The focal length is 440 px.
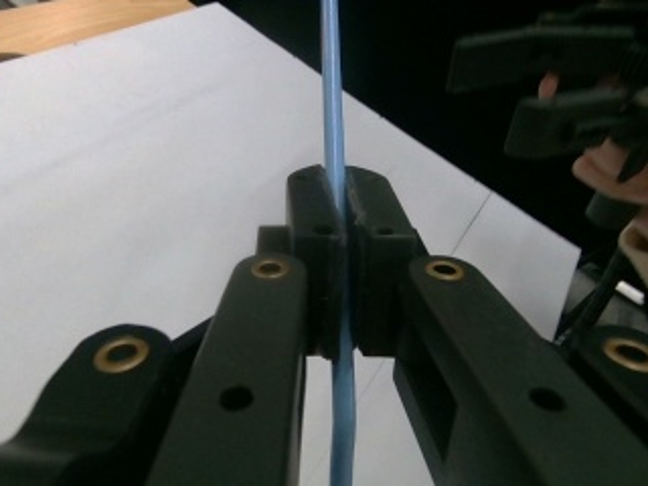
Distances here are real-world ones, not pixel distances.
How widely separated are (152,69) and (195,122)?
0.080m

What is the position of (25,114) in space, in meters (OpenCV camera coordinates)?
(-0.232, -0.100, 0.328)

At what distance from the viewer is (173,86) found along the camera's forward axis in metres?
0.406

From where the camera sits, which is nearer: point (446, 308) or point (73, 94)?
point (446, 308)

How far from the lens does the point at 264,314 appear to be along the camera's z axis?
0.067 metres

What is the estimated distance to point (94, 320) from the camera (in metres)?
0.254

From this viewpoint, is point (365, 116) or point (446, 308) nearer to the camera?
point (446, 308)

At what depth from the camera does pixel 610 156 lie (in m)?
0.232

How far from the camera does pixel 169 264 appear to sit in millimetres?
294

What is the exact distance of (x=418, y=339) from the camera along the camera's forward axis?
8.1cm

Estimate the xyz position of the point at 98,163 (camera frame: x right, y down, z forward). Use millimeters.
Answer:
(-171, -61, 324)

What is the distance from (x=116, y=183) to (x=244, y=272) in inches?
11.16

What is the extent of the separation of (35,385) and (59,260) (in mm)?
80

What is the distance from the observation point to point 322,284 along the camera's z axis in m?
0.088

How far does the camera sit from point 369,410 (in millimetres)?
281

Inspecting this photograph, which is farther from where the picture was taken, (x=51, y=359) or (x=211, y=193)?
(x=211, y=193)

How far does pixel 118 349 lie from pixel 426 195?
397 millimetres
